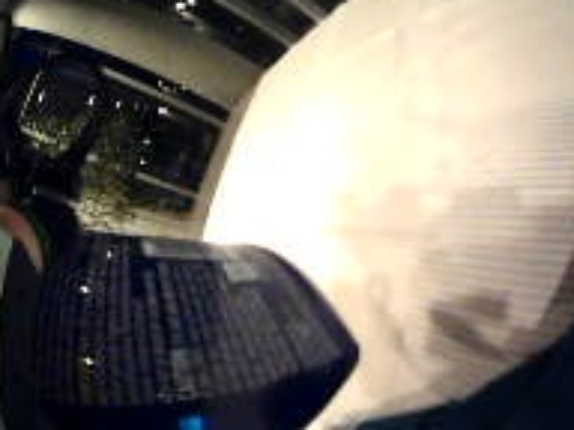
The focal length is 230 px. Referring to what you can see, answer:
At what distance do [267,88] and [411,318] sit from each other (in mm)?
635

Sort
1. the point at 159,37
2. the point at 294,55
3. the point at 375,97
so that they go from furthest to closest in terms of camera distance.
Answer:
1. the point at 159,37
2. the point at 294,55
3. the point at 375,97

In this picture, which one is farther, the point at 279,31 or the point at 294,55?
the point at 279,31

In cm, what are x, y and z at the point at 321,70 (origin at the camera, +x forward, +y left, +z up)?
(34.0, -6.0, 24.8)

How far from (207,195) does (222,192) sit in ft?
0.95

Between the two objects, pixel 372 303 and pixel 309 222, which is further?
pixel 309 222

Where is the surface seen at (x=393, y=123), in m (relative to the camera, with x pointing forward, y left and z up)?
(0.186, -0.098, 0.083)

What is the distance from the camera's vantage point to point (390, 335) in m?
0.14

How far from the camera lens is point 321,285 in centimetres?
20.8

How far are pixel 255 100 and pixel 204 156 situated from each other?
8.315ft

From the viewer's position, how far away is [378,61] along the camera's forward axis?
0.730ft

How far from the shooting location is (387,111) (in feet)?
0.64

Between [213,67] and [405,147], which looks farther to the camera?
[213,67]

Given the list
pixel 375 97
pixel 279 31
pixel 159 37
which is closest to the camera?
pixel 375 97

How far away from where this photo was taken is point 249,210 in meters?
0.40

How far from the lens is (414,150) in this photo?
16.2cm

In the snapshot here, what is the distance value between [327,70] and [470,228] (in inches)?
12.79

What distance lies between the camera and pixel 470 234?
0.11 m

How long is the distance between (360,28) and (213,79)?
1.75 m

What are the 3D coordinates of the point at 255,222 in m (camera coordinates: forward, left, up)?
(0.368, 0.051, -0.012)

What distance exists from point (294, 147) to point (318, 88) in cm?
10.8

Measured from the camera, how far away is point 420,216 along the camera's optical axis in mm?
146

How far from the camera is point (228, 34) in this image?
1868 mm
